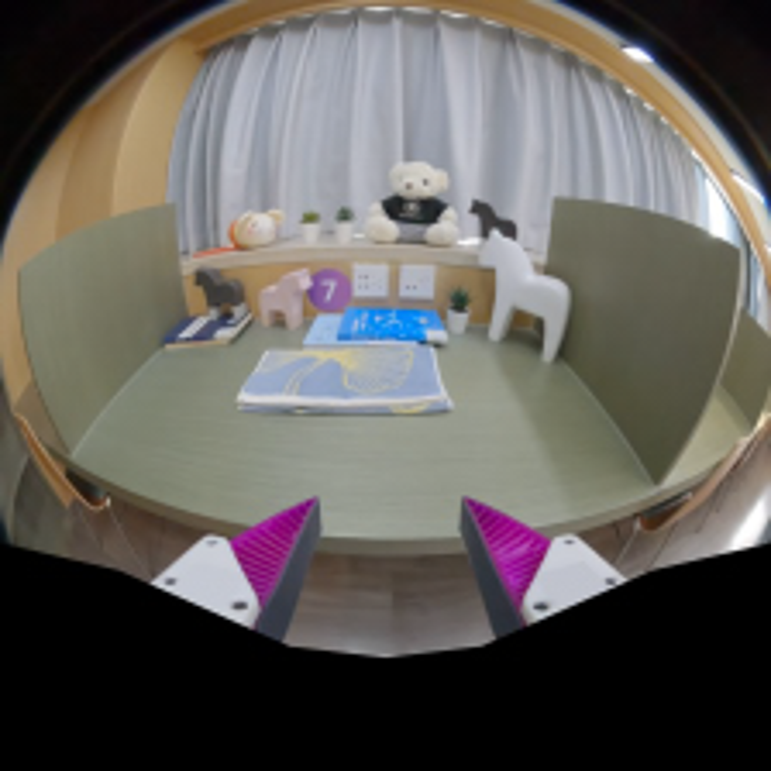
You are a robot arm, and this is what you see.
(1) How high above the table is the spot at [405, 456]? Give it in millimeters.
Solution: 0
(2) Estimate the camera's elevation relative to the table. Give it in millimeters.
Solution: 296
